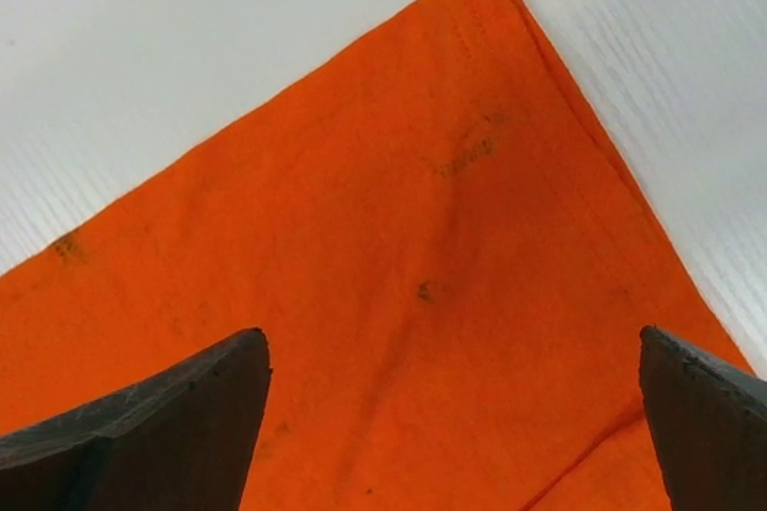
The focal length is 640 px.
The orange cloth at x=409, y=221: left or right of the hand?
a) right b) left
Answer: b
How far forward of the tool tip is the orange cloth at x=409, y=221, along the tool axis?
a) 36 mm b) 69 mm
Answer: b
